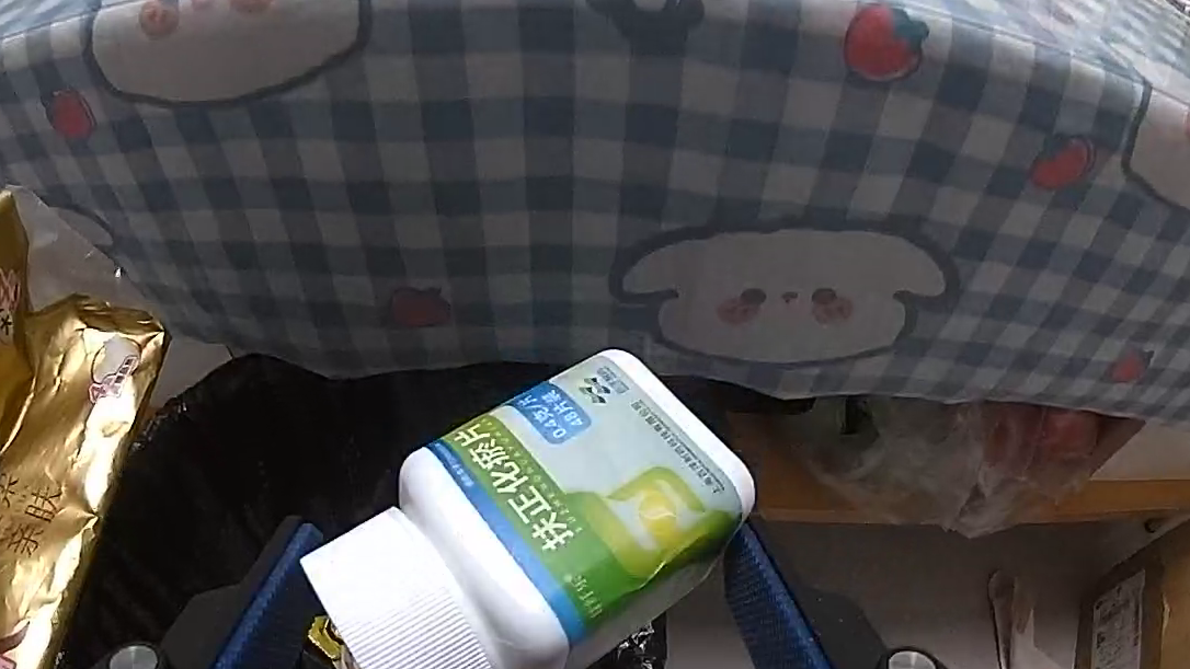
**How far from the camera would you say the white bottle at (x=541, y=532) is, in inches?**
4 inches

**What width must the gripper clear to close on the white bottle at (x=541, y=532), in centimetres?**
4 centimetres

